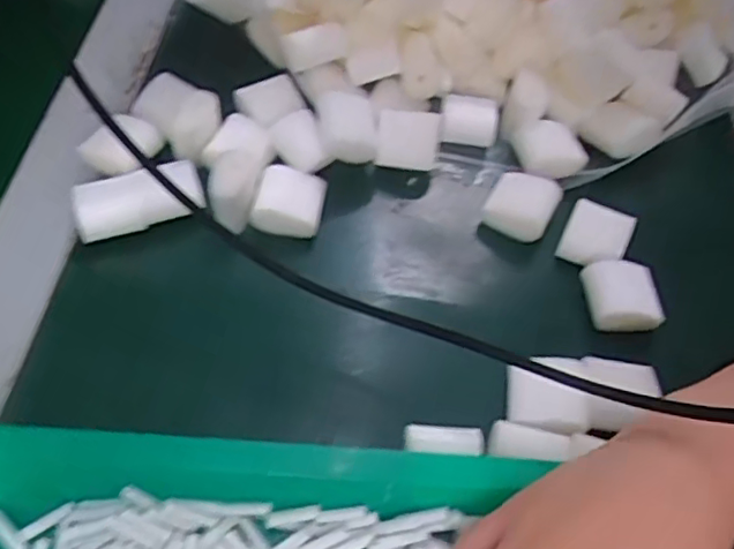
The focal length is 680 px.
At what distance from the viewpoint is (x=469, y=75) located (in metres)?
0.442

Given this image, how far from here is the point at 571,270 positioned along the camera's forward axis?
0.384 meters

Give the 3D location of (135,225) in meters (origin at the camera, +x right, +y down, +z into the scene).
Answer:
(-0.128, -0.027, 0.373)

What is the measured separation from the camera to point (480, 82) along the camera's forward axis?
1.466 feet

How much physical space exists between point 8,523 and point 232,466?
9.7 centimetres

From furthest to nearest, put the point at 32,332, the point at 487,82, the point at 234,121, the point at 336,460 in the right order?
the point at 487,82
the point at 234,121
the point at 32,332
the point at 336,460

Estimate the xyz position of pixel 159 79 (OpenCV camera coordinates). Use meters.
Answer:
(-0.128, -0.121, 0.417)

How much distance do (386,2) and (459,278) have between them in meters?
0.174

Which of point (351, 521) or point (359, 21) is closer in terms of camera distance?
point (351, 521)

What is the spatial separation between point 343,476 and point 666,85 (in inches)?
12.59

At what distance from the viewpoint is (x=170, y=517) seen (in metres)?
0.286

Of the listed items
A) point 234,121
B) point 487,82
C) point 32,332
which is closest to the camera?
point 32,332

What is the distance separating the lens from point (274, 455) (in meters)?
0.289

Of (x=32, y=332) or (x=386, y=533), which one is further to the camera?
(x=32, y=332)

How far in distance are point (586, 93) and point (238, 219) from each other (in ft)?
0.777

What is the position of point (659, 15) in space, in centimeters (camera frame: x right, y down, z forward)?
(19.1, -16.9, 44.1)

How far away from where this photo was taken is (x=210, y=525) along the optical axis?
0.286 meters

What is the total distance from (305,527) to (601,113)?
1.023 ft

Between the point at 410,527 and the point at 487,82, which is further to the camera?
the point at 487,82

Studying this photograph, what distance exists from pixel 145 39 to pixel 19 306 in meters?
0.214

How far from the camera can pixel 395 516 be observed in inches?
11.45

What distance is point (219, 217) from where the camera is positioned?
1.201ft

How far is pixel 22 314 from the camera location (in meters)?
0.348
